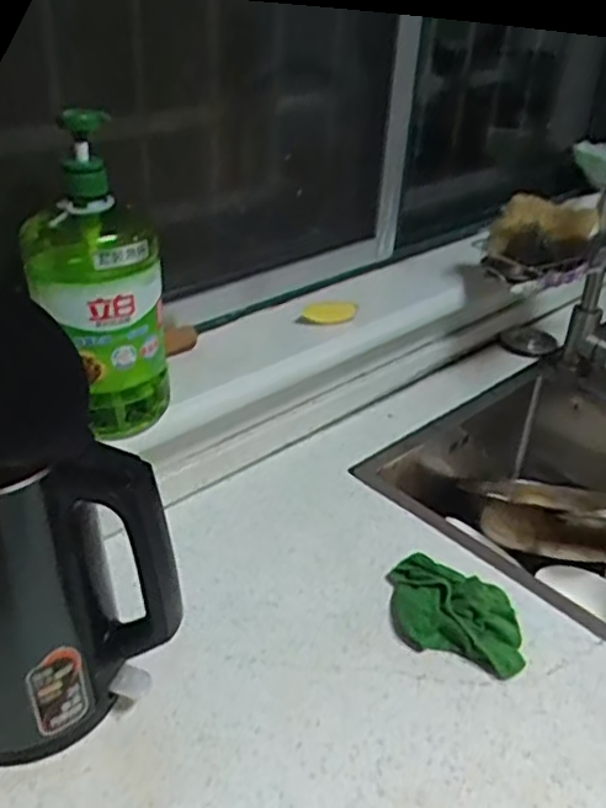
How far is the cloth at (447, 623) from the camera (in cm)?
67.2
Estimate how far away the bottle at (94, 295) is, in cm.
63.1
